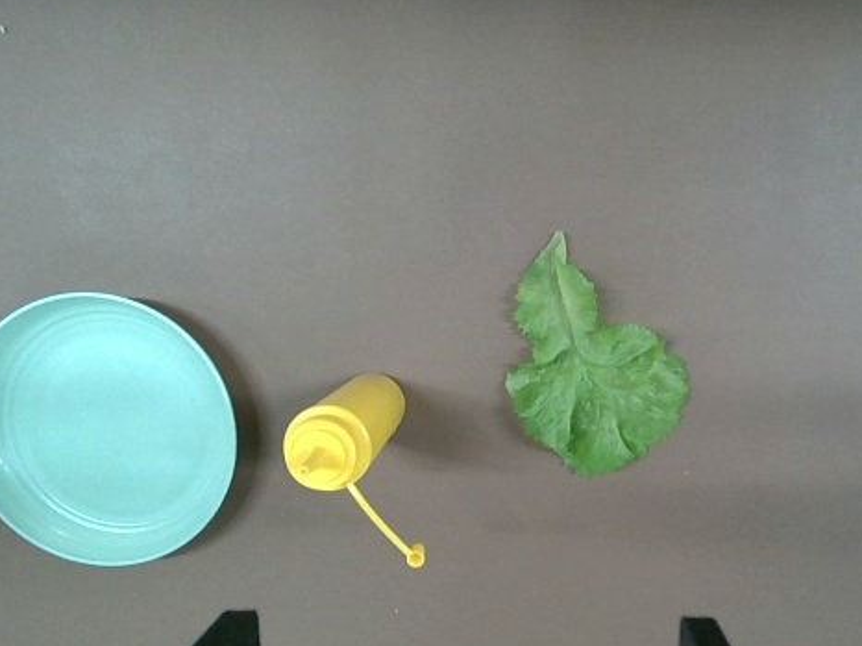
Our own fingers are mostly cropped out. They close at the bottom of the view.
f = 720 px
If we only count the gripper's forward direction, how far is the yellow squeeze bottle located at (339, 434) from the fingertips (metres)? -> ~0.214 m.
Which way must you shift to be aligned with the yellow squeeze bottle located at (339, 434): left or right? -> Left.
